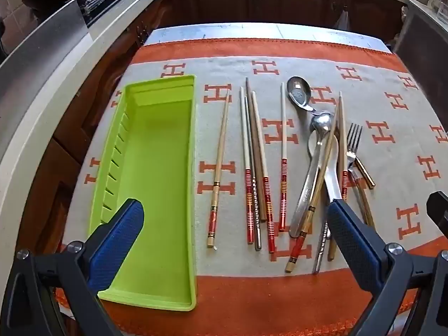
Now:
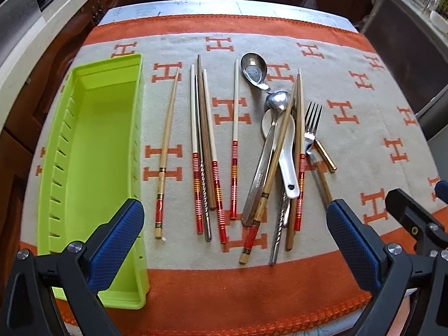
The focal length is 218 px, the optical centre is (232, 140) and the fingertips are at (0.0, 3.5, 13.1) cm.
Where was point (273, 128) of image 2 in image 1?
[319, 147]
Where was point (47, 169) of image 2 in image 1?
[101, 178]
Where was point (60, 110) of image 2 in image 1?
[114, 124]
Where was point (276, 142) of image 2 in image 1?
[321, 160]
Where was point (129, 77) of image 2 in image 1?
[181, 96]
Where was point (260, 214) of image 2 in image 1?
[307, 226]
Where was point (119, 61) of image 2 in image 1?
[172, 81]
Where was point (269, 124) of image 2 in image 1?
[315, 144]
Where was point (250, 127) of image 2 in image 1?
[298, 146]
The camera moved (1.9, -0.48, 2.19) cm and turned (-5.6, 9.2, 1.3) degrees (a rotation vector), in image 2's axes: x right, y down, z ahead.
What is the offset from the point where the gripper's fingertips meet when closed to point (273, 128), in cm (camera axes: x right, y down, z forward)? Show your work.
In image 1: (319, 147)
Lens distortion: small
Without the rotation = (319, 147) rotated by (5.6, -9.2, -1.3) degrees = (281, 124)
Parallax in x = 281 - 273 = 8 px, too small to triangulate
Depth by eye ≈ 26.6 cm
Right of the camera = (x - centre x) × depth / focal length = (273 - 232) × 26.6 / 218 = 5.0 cm
Down from the camera = (y - centre y) × depth / focal length = (128 - 140) × 26.6 / 218 = -1.5 cm
From the fingertips = (right, down, depth) - fingertips = (5.0, -1.5, 26.6) - (0.0, 3.5, 13.1) = (5.0, -5.0, 13.5) cm
Between the fingers? no
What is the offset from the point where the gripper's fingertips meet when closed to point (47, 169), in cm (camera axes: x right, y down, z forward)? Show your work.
In image 1: (101, 178)
Lens distortion: too large to triangulate
Depth by eye ≈ 18.1 cm
Right of the camera ≈ -21.3 cm
Down from the camera ≈ 3.4 cm
From the fingertips = (right, down, depth) - fingertips = (-21.3, 3.4, 18.1) - (0.0, 3.5, 13.1) = (-21.3, -0.1, 5.0) cm
Between the fingers? no
